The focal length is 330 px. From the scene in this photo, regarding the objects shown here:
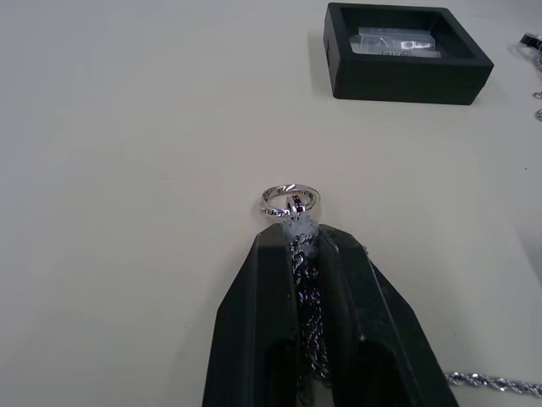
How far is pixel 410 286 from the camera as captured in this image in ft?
0.315

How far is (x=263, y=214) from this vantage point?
0.366ft

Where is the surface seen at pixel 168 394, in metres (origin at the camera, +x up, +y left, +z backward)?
(-0.045, 0.024, -0.078)

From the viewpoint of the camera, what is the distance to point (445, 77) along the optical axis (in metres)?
0.154

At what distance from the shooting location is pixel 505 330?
0.290 feet

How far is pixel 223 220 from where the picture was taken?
0.111 metres

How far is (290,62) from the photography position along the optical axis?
18.7cm

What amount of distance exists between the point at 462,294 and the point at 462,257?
13mm

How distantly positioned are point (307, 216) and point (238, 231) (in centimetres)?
2.5

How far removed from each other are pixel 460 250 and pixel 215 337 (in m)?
0.083

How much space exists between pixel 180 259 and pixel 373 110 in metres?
0.112

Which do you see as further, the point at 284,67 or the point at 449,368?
the point at 284,67

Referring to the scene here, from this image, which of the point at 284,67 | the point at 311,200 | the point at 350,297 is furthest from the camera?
the point at 284,67

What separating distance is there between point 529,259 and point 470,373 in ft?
0.151

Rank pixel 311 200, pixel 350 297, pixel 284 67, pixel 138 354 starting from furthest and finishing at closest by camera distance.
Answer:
pixel 284 67 → pixel 311 200 → pixel 138 354 → pixel 350 297

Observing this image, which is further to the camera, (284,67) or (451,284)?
(284,67)

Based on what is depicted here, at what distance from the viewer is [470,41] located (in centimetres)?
16.5

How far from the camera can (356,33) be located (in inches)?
7.63

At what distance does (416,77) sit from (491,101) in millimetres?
45

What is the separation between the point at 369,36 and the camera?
0.191m

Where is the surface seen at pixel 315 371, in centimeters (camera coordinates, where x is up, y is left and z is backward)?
(-3.8, -1.0, -7.4)

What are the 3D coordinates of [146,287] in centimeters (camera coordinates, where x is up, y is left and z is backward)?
(-2.5, 3.6, -9.6)

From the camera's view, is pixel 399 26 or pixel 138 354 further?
pixel 399 26
